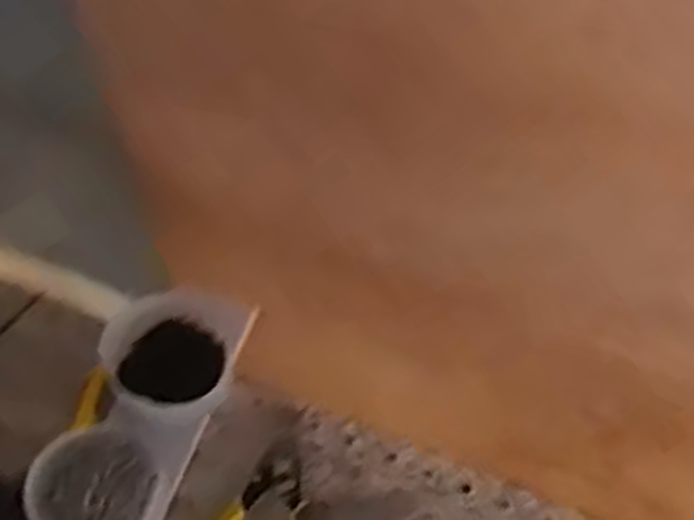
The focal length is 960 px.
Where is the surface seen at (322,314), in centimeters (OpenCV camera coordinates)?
(-3.9, 8.6, 152.0)

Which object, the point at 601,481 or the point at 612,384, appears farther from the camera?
the point at 601,481

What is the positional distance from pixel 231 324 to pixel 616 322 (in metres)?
0.498

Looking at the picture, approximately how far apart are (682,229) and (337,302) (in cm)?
64.3

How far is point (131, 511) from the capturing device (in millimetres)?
1150

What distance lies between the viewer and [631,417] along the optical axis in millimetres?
1347

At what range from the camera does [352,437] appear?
1.225 metres

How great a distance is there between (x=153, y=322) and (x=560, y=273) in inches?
20.86

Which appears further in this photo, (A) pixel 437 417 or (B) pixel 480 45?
(A) pixel 437 417

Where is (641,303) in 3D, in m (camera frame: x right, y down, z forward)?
(0.333, 0.050, 1.065)

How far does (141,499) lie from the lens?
1154mm

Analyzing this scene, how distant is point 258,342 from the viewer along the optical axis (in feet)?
5.304

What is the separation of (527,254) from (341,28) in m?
0.375

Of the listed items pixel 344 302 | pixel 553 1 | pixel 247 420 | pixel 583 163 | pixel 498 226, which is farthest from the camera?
pixel 344 302

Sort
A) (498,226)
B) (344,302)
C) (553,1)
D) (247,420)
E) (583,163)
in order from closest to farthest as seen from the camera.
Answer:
(553,1) < (583,163) < (498,226) < (247,420) < (344,302)

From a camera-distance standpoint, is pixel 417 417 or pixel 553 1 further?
pixel 417 417

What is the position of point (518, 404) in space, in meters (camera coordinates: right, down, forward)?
(0.256, 0.216, 1.420)

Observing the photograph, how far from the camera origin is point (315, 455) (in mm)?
1234

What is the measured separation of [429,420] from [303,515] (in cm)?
42.0

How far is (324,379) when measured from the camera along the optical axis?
1596 mm

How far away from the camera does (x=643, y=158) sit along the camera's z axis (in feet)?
2.980

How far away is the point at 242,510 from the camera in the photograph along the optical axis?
3.861 feet

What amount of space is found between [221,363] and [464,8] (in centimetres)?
55.2
